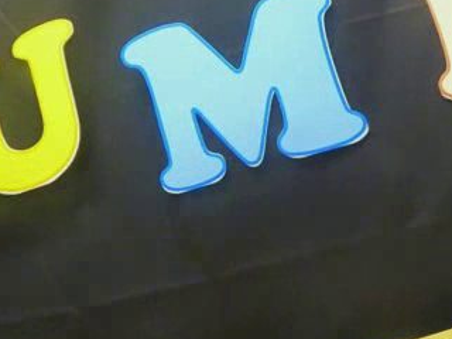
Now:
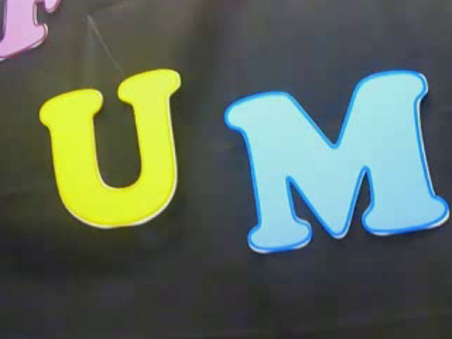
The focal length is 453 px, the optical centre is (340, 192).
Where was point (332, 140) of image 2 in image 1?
[235, 65]
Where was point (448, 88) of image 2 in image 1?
[353, 1]
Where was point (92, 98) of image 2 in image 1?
out of view
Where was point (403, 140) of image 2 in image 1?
[310, 56]
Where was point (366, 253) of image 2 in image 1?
[286, 179]
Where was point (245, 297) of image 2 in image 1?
[167, 245]
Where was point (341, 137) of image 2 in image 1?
[244, 61]
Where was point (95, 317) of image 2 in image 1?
[24, 291]
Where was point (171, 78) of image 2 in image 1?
[64, 27]
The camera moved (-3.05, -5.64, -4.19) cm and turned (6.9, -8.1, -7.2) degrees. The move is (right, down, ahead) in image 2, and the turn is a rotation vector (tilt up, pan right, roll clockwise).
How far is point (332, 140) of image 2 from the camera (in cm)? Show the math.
Same point in image 1: (235, 65)
Lens distortion: too large to triangulate
Depth by eye ≈ 77.7 cm
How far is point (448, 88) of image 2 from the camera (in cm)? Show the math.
Same point in image 1: (353, 1)
Lens distortion: too large to triangulate
Depth by eye ≈ 76.4 cm
